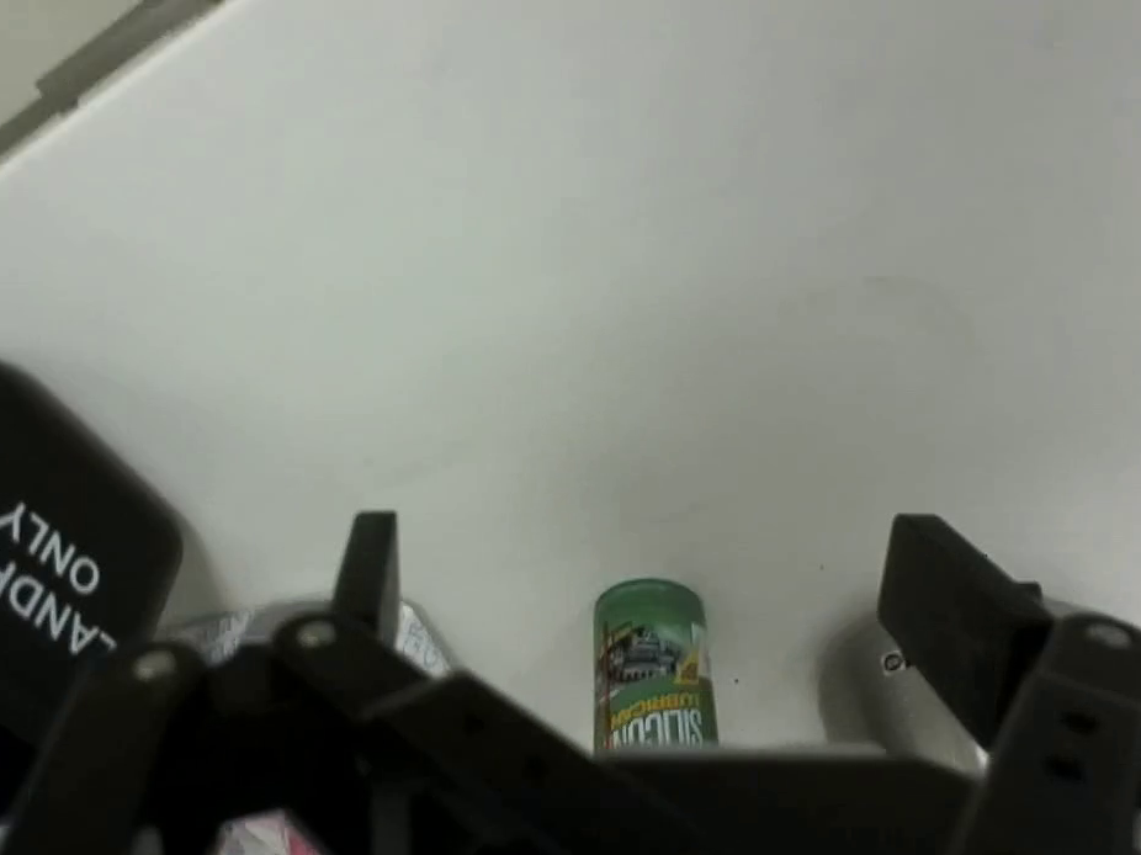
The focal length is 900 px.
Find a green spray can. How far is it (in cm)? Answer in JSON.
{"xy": [651, 630], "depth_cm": 50.5}
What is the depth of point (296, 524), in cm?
52.1
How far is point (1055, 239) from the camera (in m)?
0.37
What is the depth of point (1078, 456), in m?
0.44
